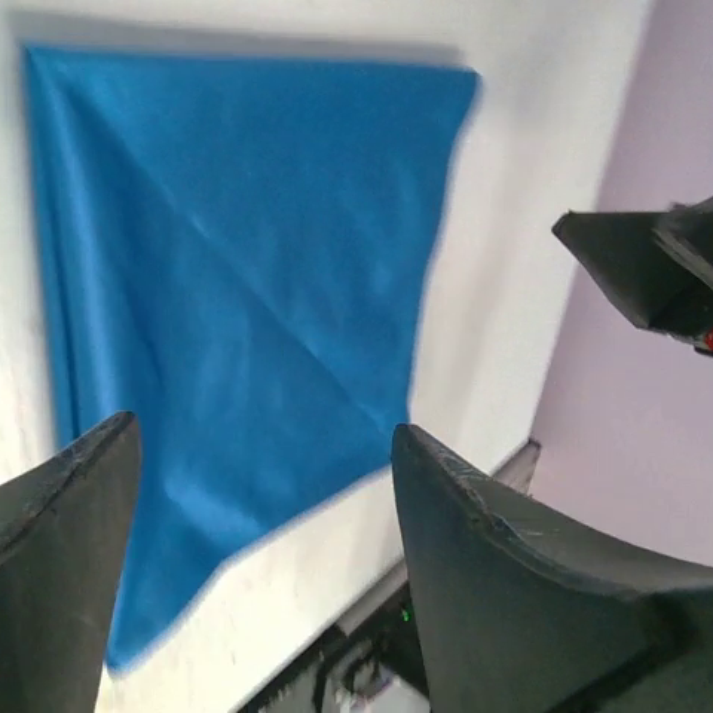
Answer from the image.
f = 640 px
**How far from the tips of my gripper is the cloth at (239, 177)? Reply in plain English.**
The fingertips are 13.2 cm from the cloth at (239, 177).

